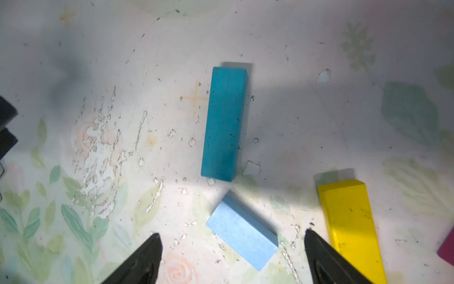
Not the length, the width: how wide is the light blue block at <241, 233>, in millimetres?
36
